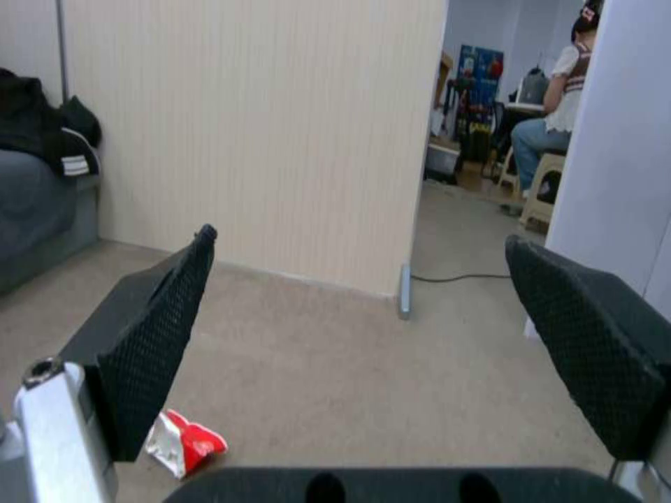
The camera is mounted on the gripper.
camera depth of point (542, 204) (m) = 2.64
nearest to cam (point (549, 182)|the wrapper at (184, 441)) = wrapper at (184, 441)
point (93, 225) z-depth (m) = 1.29
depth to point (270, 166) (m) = 1.25
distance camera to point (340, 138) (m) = 1.22
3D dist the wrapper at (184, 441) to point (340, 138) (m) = 0.87
